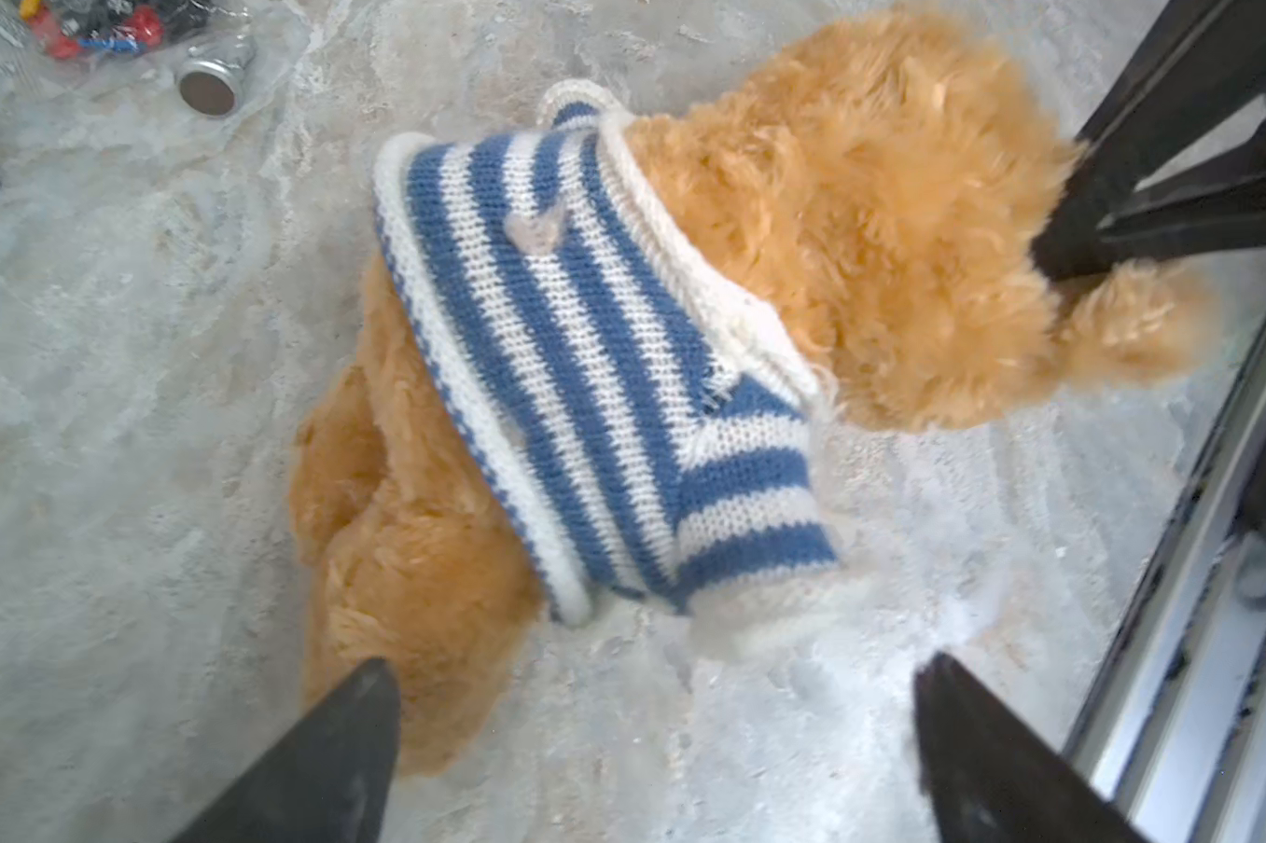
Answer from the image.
true width of the striped shirt (inches)	2.7
the striped shirt length (inches)	4.5
